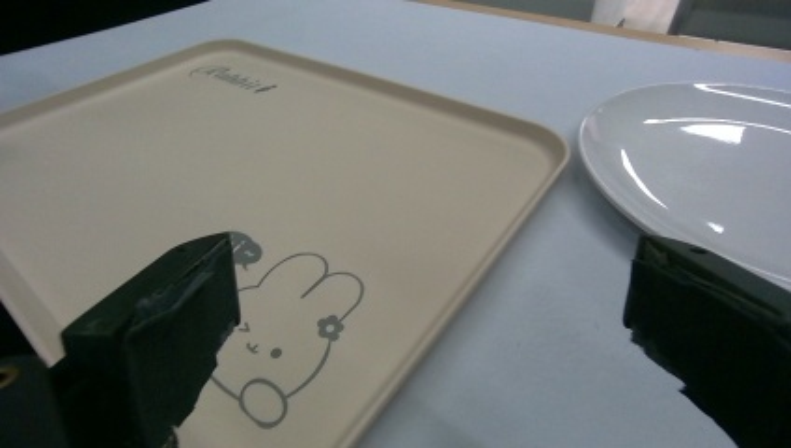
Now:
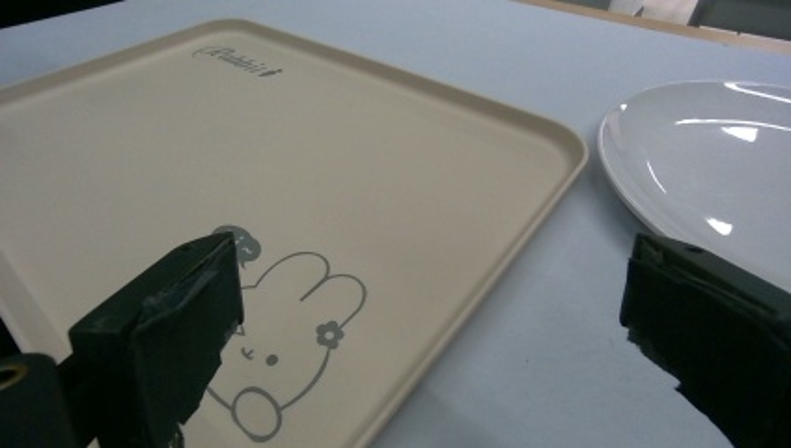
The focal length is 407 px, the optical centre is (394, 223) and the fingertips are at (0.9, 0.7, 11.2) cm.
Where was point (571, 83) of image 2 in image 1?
[553, 88]
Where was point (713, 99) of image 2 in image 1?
[685, 99]
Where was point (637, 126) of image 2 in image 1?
[614, 125]
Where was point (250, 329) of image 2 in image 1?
[254, 325]
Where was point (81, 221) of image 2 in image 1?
[84, 230]
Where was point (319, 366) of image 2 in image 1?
[322, 357]
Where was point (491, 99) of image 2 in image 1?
[476, 106]
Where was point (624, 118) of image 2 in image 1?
[601, 119]
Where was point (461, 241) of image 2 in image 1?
[452, 238]
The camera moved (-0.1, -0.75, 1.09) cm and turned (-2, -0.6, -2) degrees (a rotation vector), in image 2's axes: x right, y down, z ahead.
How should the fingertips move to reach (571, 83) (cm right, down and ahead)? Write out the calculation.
In image 1: (553, 88)
Lens distortion: small
With the camera's turn undone = (553, 88) rotated by (2, 0.6, 2) degrees = (565, 77)
Shift in x = 565 - 571 = -6 px, too small to triangulate
Depth ≈ 31.5 cm
Right of the camera ≈ 13.8 cm
Down from the camera ≈ -11.0 cm
From the fingertips = (right, down, depth) - fingertips = (13.8, -11.0, 31.5) - (0.9, 0.7, 11.2) = (12.9, -11.7, 20.3) cm
Would the fingertips close on that exact spot? no
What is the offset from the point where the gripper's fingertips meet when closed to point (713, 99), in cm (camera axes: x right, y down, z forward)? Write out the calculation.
In image 1: (685, 99)
Lens distortion: small
With the camera's turn undone = (685, 99) rotated by (2, 0.6, 2) degrees = (699, 93)
Shift in x = 699 - 713 = -14 px
Pixels from centre = 699 - 394 = 305 px
Depth = (focal length × move right - pixels from centre × move ahead) / shift = (407 × (-0.1) - 305 × 1.09) / (-14) = (-40.7 - 332.45) / (-14) = -373.15 / (-14) = 26.7 cm
Right of the camera ≈ 21.2 cm
Down from the camera ≈ -8.2 cm
From the fingertips = (right, down, depth) - fingertips = (21.2, -8.2, 26.7) - (0.9, 0.7, 11.2) = (20.3, -8.9, 15.5) cm
Would the fingertips close on that exact spot? no
